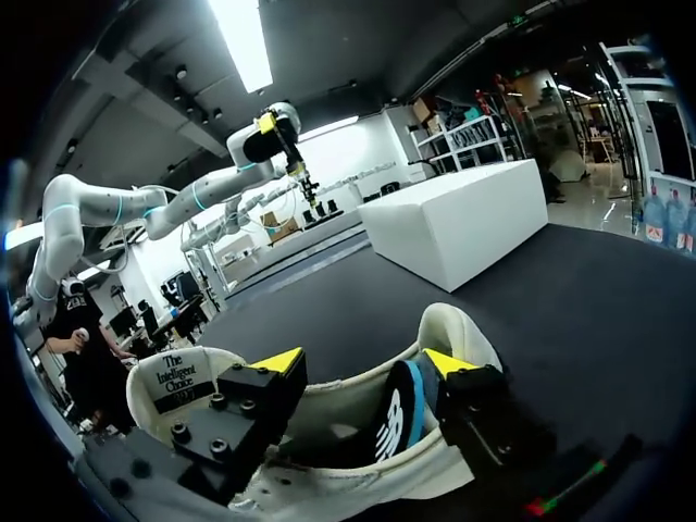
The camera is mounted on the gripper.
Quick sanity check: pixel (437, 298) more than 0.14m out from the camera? yes
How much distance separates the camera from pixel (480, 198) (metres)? Looks like 0.30m.
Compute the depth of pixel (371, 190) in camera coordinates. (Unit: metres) I'd estimate 4.62m.
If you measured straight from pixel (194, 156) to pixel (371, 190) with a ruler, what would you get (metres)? Approximately 4.10m.
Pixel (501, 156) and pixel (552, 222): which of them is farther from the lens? The farther one is pixel (501, 156).
